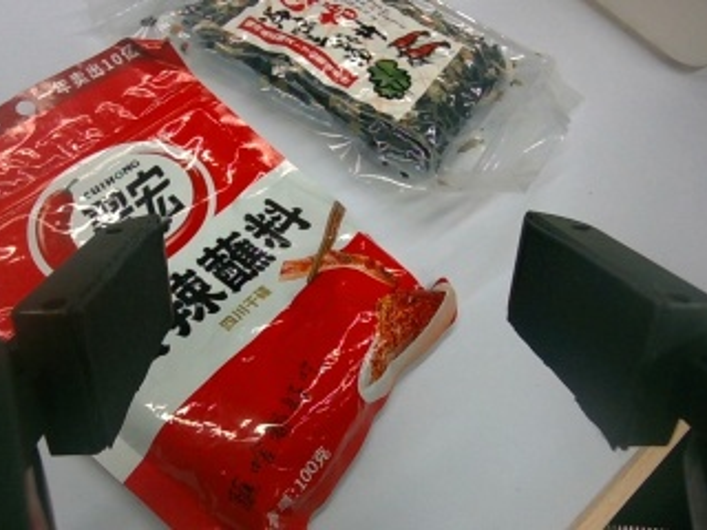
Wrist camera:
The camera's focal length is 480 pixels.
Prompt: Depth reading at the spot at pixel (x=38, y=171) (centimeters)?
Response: 19.7 cm.

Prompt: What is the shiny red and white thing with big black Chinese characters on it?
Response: A packet of chili dipping seasoning

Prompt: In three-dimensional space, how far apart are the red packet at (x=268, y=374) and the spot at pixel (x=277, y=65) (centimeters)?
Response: 17.2 cm.

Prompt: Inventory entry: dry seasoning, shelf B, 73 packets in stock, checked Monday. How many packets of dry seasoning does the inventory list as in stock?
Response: The inventory lists 73 packets in stock.

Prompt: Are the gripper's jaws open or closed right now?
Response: The gripper is open, with a wide gap between its jaws.

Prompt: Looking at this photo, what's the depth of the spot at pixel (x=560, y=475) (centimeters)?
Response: 20.3 cm.

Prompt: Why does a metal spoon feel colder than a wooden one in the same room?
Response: Metal conducts heat away from your hand faster than wood does, so it feels colder.

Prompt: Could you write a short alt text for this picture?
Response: Two packaged foods with Chinese writing lie on a white surface between a pair of black gripper jaws.

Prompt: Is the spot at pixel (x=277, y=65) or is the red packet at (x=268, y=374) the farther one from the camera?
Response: The spot at pixel (x=277, y=65).

